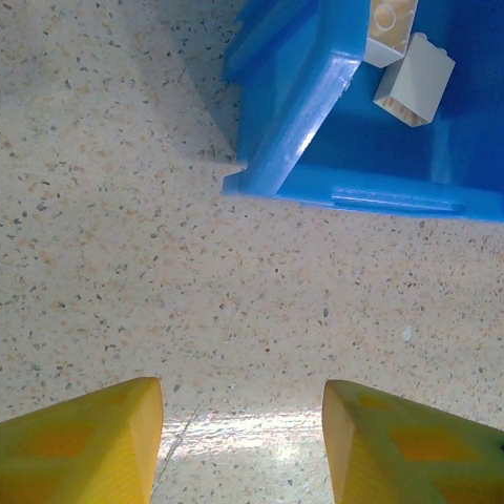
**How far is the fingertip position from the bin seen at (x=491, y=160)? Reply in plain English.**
It measures 0.192 m.

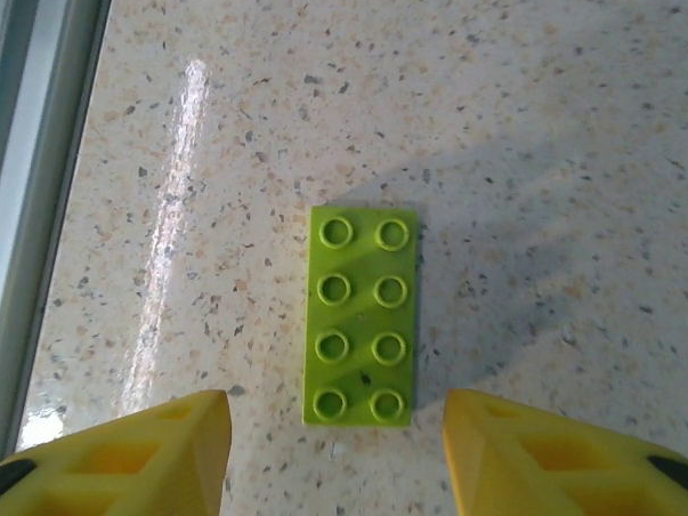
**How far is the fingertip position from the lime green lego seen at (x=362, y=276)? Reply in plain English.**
It measures 0.044 m.

